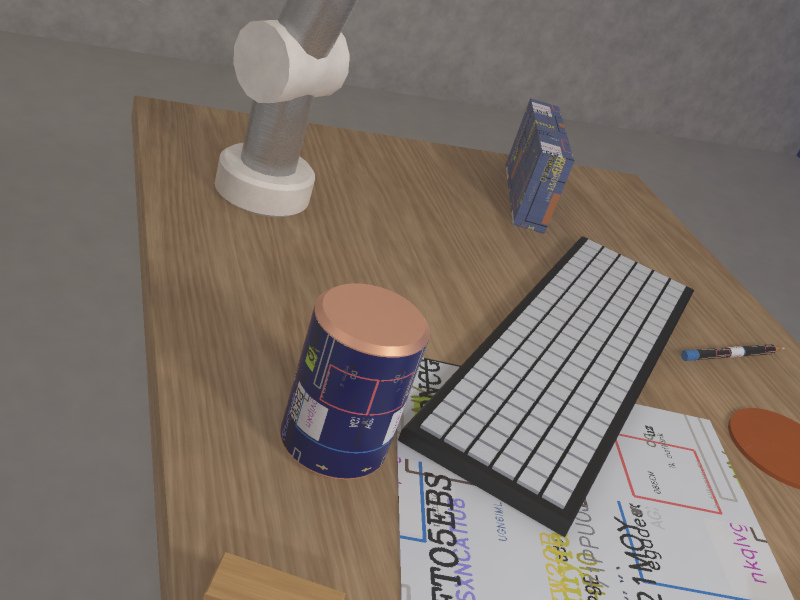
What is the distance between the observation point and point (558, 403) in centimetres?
70.6

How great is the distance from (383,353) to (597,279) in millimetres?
419

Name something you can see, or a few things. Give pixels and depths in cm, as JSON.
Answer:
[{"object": "keyboard", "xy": [553, 384], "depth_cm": 72.6}, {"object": "box", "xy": [538, 166], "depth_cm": 96.1}]

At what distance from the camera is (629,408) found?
28.88 inches

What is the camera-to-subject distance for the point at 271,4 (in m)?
2.994

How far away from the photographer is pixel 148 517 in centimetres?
140.6

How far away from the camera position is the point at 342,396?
556 mm

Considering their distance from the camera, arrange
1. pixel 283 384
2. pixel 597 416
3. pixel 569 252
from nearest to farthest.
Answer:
pixel 283 384 < pixel 597 416 < pixel 569 252

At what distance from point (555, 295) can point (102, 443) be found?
941 millimetres

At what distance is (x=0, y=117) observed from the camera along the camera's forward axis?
7.655 feet

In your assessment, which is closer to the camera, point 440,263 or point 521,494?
point 521,494

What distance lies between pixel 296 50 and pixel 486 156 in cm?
41.5

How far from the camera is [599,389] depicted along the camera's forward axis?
739 millimetres

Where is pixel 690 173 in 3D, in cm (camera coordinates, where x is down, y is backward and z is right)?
(-48.1, -348.9, 110.5)

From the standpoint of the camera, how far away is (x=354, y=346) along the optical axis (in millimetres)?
538

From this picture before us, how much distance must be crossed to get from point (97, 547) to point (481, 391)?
863 millimetres

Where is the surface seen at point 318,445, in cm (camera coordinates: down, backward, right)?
(9.2, -57.9, -5.1)

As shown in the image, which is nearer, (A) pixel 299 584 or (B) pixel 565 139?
(A) pixel 299 584
